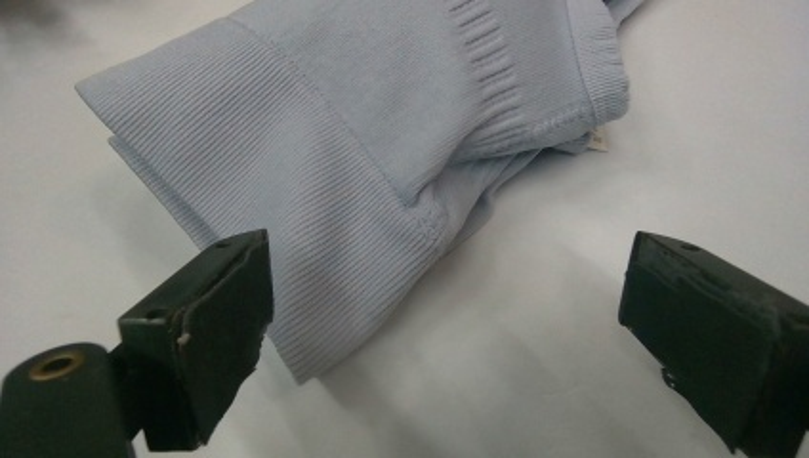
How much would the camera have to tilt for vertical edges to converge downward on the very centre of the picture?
37°
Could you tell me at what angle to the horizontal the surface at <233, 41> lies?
13°
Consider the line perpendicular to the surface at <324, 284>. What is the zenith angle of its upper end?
39°
